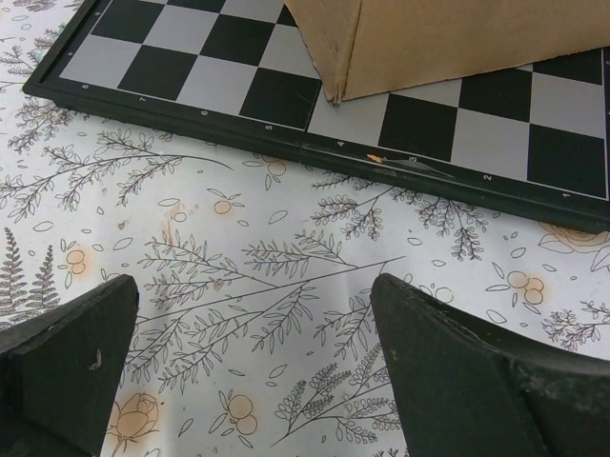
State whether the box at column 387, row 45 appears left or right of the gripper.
right
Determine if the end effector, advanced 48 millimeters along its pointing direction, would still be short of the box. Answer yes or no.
yes
